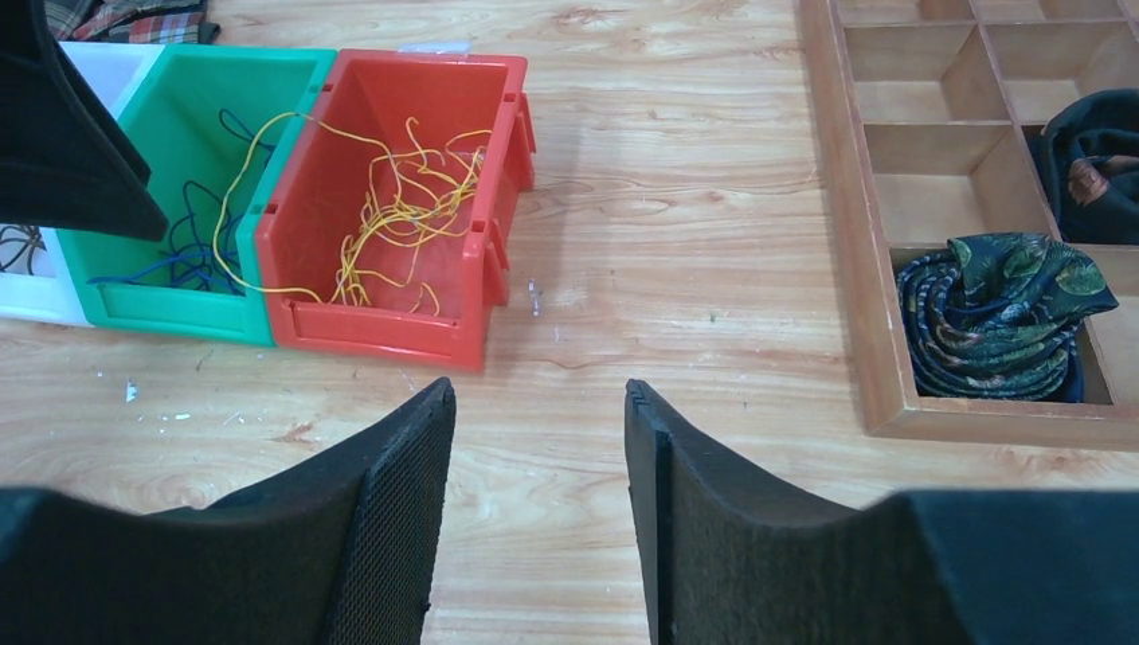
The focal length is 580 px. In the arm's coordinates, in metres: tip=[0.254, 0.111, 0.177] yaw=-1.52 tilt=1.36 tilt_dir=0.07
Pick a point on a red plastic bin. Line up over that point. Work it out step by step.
Red plastic bin: pixel (461, 93)
Going straight down, the gripper lands at: (584, 512)
Error right in the picture ≈ -0.070 m
Error up in the picture ≈ 0.241 m
Picture right, in the arm's axes = (cos(yaw), sin(yaw)) = (cos(-1.52), sin(-1.52)) = (0.051, -0.999)
Picture up, in the arm's axes = (-sin(yaw), cos(yaw)) = (0.999, 0.051)
Move = error right × picture right + error up × picture up = -0.070 × (0.051, -0.999) + 0.241 × (0.999, 0.051) = (0.237, 0.082) m
Target = tip + move = (0.254, 0.111) + (0.237, 0.082) = (0.491, 0.193) m
Length of the move = √(0.237² + 0.082²) = 0.251 m
Lined up already (within 0.02 m)? 0.251 ≥ 0.02, so no
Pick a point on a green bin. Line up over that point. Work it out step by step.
Green bin: pixel (250, 81)
Going straight down, the gripper lands at: (584, 512)
Error right in the picture ≈ -0.211 m
Error up in the picture ≈ 0.261 m
Picture right, in the arm's axes = (cos(yaw), sin(yaw)) = (cos(-1.52), sin(-1.52)) = (0.051, -0.999)
Picture up, in the arm's axes = (-sin(yaw), cos(yaw)) = (0.999, 0.051)
Move = error right × picture right + error up × picture up = -0.211 × (0.051, -0.999) + 0.261 × (0.999, 0.051) = (0.250, 0.224) m
Target = tip + move = (0.254, 0.111) + (0.250, 0.224) = (0.504, 0.335) m
Length of the move = √(0.250² + 0.224²) = 0.336 m
Lined up already (within 0.02 m)? 0.336 ≥ 0.02, so no
